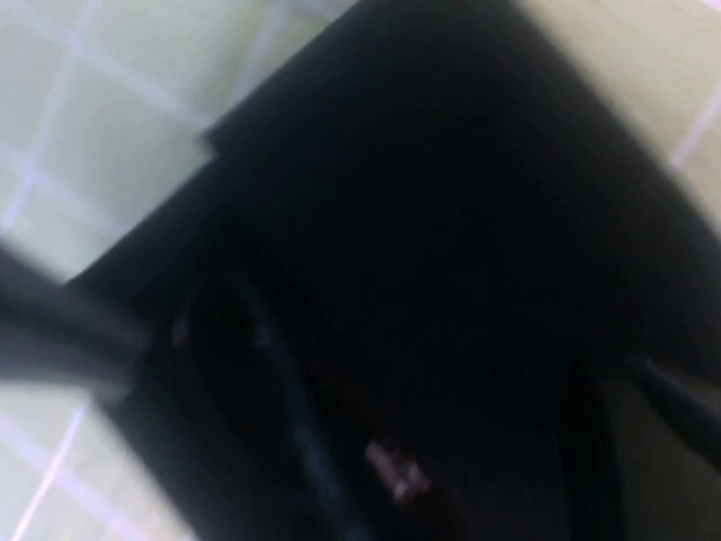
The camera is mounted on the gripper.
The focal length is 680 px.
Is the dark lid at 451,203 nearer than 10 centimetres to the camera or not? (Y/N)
N
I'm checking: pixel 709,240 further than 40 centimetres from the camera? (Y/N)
N
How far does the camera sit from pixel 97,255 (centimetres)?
About 19.4 centimetres
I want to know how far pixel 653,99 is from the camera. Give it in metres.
About 0.144 metres
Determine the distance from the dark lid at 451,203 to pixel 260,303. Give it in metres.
About 0.052 metres
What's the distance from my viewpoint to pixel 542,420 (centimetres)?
About 15.4 centimetres
